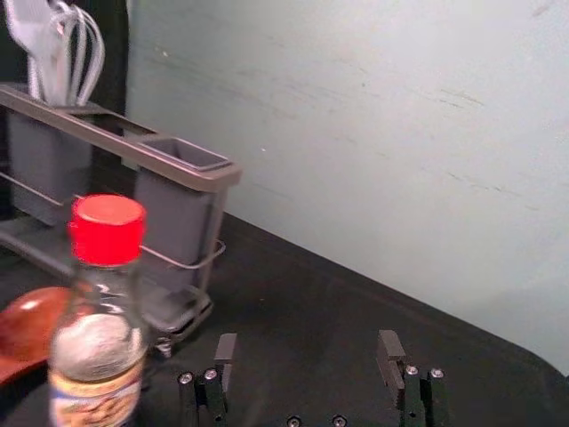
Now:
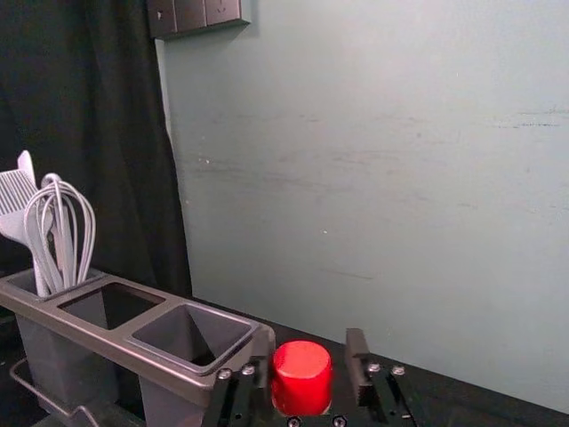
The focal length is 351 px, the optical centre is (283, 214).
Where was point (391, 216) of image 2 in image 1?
[322, 149]
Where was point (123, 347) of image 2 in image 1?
[137, 148]
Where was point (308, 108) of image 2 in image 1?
[277, 32]
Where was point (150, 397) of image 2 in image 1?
[144, 192]
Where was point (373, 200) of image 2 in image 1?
[311, 132]
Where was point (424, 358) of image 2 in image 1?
hidden
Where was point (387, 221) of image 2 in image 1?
[317, 153]
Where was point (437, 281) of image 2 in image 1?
[343, 210]
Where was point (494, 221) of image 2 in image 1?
[398, 172]
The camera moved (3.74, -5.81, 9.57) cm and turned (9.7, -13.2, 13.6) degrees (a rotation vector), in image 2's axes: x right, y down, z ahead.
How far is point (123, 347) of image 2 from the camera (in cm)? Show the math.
Same point in image 1: (137, 148)
Lens distortion: small
Without the rotation = (137, 148) rotated by (-9.7, 13.2, -13.6) degrees = (222, 234)
Disparity in y = 234 - 347 = -113 px
Pixels from centre = 234 - 214 = 20 px
Depth = (focal length * move down - pixels from centre * move ahead) / disparity = (351 * (-5.81) - 20 * 9.57) / (-113) = (-2039.31 - 191.4) / (-113) = -2230.71 / (-113) = 19.7 cm
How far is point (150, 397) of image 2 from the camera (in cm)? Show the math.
Same point in image 1: (144, 192)
Lens distortion: small
Without the rotation = (144, 192) rotated by (-9.7, 13.2, -13.6) degrees = (235, 273)
Disparity in y = 273 - 397 = -124 px
Pixels from centre = 273 - 214 = 59 px
Depth = (focal length * move down - pixels from centre * move ahead) / disparity = (351 * (-5.81) - 59 * 9.57) / (-124) = (-2039.31 - 564.63) / (-124) = -2603.94 / (-124) = 21.0 cm
